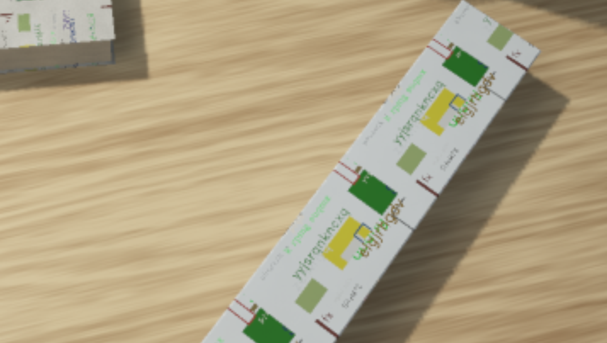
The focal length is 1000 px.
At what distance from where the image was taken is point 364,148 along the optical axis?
466 millimetres

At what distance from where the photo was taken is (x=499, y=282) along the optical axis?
0.494m

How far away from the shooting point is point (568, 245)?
1.662ft

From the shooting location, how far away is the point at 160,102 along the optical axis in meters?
0.496

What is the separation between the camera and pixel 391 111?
0.475 meters

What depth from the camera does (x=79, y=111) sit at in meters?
0.487

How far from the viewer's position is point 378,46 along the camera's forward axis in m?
0.526
